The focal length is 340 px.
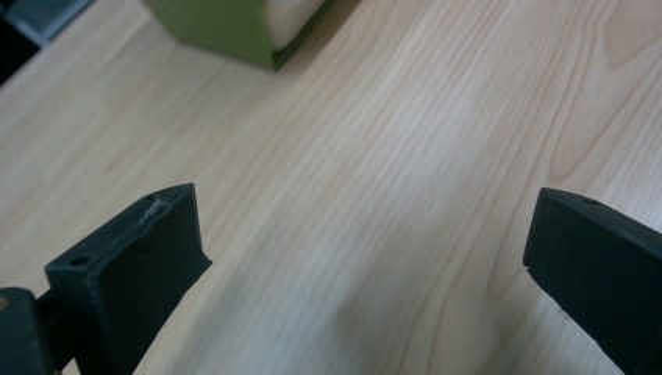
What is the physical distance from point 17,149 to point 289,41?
0.819 feet

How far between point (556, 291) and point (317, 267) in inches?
3.31

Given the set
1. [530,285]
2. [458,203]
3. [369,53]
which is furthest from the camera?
[369,53]

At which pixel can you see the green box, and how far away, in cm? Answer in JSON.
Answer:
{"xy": [227, 25], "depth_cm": 19.0}

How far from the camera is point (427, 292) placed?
0.121 meters

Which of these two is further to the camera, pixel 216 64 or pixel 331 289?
pixel 216 64

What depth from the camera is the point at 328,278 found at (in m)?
0.135

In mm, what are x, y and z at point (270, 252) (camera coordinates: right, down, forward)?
(-27, 28, 150)

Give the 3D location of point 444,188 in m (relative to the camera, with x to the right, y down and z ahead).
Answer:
(0.046, 0.000, 0.137)

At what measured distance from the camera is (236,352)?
134mm

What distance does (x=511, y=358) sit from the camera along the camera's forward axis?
104 millimetres

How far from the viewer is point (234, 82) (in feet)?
0.714

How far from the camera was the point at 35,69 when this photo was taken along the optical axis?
34.0 cm

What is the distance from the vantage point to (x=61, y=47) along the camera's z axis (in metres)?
0.344

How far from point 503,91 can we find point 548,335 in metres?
0.099

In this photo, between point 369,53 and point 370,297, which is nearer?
point 370,297

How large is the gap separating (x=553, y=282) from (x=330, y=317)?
7.6 cm

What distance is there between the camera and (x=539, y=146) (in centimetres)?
13.2
